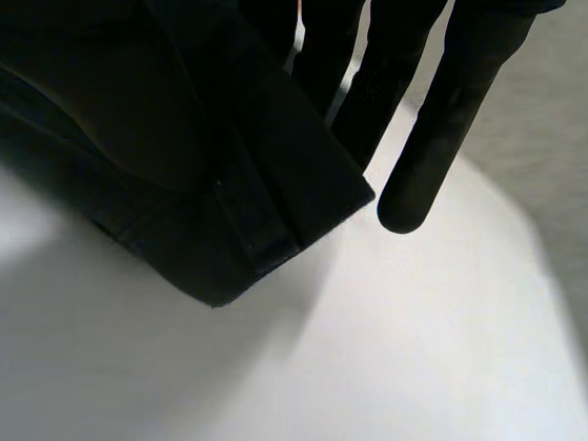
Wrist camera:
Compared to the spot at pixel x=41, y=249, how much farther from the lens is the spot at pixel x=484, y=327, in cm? 16.2 cm more distance.
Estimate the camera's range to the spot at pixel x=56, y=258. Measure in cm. It's about 14.1 cm away.
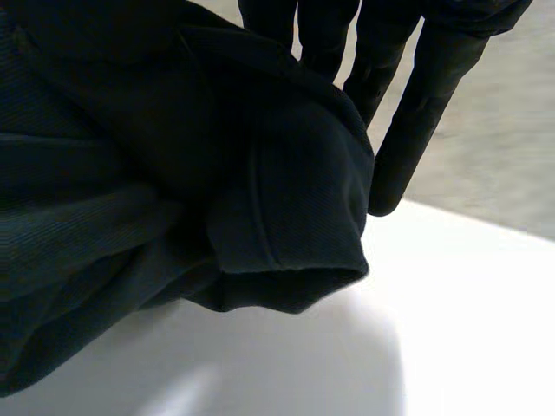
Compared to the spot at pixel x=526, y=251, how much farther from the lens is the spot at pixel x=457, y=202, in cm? 10.4 cm more distance.
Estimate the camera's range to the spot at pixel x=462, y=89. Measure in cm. It's about 47.8 cm away.
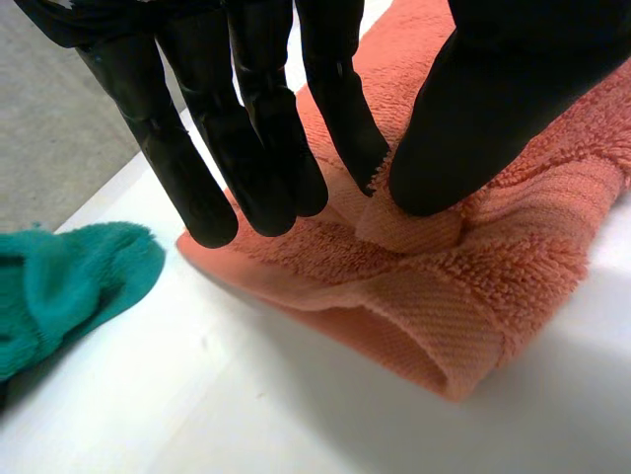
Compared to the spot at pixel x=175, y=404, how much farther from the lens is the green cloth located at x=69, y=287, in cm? 7.3 cm more distance.
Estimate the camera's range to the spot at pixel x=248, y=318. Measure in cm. It's about 17.6 cm away.
